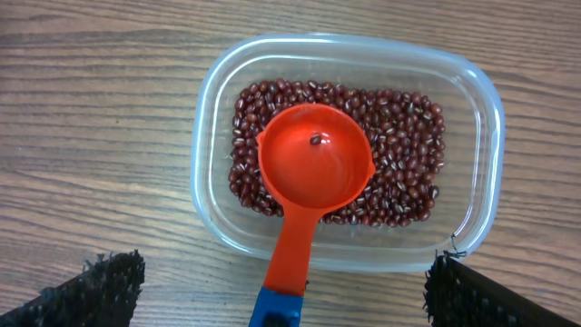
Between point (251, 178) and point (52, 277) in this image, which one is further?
point (52, 277)

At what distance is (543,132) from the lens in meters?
0.224

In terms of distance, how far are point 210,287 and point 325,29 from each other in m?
0.214

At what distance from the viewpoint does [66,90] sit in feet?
0.723

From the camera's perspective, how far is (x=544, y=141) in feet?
0.736

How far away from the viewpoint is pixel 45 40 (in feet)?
0.720

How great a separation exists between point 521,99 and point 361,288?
0.190 metres

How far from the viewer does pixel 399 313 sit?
0.225 metres

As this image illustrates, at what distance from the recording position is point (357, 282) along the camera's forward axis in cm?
22.5

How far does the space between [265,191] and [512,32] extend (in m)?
0.222

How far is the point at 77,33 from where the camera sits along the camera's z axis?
220 mm

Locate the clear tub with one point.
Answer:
[481, 118]

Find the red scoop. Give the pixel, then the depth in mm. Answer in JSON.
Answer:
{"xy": [316, 163], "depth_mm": 179}

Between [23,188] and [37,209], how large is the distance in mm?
19

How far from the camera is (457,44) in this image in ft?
0.731

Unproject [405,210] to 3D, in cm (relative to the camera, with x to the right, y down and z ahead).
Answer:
(7.7, 3.1, 19.2)

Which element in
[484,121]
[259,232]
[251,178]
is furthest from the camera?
[259,232]

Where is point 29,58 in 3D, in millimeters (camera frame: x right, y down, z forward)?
(-194, -78, 220)

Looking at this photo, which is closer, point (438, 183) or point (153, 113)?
point (438, 183)
